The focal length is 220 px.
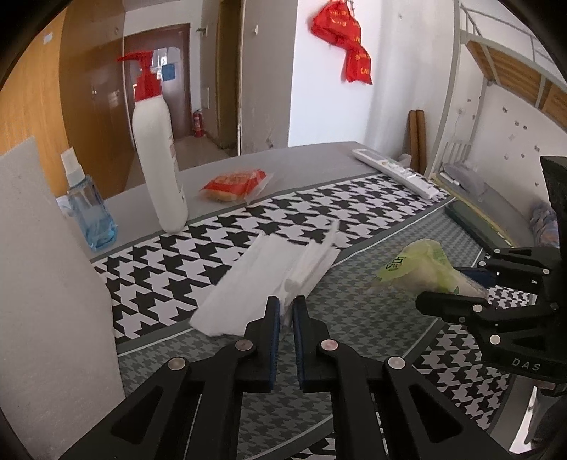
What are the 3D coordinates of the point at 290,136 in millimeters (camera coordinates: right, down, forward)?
(30, -671, 1210)

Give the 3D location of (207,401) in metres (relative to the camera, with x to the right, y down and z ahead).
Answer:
(-0.023, 0.045, 0.049)

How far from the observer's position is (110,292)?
0.523 ft

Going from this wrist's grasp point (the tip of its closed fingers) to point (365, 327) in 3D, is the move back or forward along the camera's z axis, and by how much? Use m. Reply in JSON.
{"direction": "forward", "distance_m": 0.025}

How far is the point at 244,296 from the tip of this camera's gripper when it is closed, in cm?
5.2

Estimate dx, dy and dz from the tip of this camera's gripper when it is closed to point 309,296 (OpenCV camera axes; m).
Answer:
(0.020, 0.006, 0.045)

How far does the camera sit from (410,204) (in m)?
0.297

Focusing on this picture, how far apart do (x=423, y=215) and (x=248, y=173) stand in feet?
0.848

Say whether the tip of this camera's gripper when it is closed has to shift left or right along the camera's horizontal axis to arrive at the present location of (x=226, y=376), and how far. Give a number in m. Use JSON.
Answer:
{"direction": "left", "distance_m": 0.019}

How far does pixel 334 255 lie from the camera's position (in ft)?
0.683

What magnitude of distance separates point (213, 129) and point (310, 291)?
2993 millimetres

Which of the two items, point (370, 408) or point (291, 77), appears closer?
point (370, 408)

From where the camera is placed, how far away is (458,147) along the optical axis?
1.194 meters

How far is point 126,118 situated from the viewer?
6.939 feet

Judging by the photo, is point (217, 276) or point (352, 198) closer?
point (217, 276)

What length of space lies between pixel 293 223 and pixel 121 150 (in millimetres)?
2643

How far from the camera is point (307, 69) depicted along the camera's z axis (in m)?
0.942

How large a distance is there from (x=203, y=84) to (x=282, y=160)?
10.507ft

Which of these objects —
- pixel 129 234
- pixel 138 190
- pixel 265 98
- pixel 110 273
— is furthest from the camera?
pixel 265 98

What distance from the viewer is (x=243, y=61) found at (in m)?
1.280

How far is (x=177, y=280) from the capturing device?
17.9 cm

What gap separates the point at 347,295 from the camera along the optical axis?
177mm

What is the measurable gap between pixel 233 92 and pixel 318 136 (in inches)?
59.54

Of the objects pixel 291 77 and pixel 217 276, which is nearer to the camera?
pixel 217 276

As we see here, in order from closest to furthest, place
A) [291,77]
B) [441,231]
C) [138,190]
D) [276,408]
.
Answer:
[276,408], [441,231], [138,190], [291,77]

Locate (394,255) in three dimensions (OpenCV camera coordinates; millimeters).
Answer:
(117, 10, 215)

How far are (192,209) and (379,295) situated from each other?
233 mm
